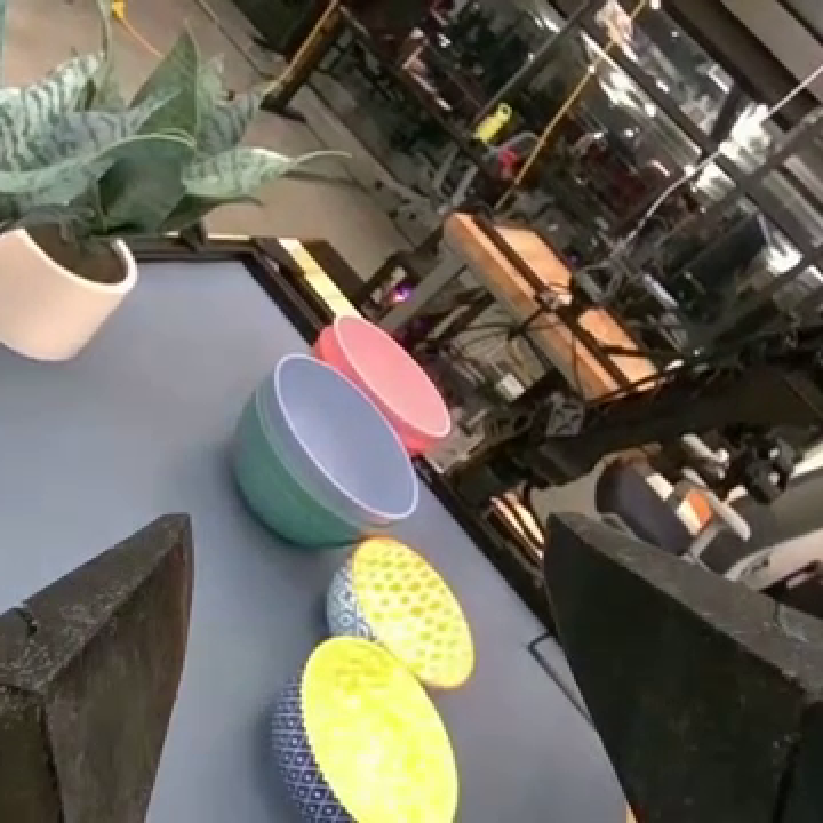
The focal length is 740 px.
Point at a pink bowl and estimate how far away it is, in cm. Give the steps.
Position in the image: (355, 346)
Endpoints: (334, 325), (443, 437)
Apparent size = √((443 − 334)² + (437 − 325)²) = 156 px
Actual size ≈ 14.8 cm
Depth = focal length × actual size ÷ apparent size = 740 × 14.8 ÷ 156 = 70.2 cm
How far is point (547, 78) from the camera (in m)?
3.843
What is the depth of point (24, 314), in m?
0.487
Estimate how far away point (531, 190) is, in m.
3.951
